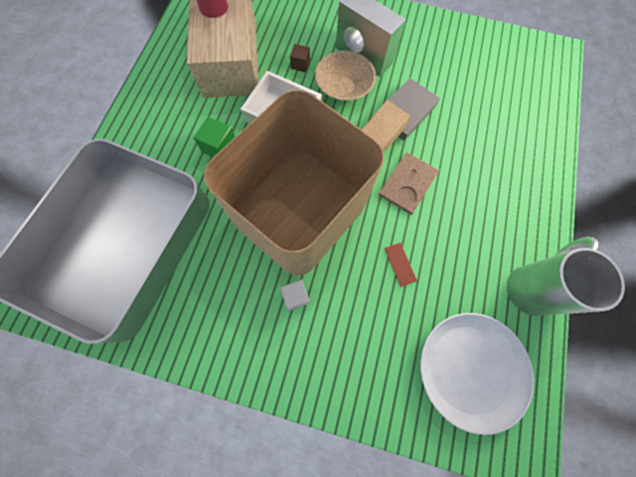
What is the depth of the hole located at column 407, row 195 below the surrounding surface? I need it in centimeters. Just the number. 0.5
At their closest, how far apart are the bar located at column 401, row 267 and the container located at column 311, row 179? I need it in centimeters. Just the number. 6.0
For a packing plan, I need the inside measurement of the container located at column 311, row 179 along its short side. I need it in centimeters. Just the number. 14.7
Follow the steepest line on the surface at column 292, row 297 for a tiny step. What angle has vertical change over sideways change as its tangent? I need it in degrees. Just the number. 0
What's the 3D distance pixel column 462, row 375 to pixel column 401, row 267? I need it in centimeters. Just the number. 16.0
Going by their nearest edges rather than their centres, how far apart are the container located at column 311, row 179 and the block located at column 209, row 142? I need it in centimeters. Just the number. 6.8
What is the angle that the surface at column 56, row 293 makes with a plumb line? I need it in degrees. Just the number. 90
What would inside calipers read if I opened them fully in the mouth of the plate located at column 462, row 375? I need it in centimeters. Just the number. 14.0
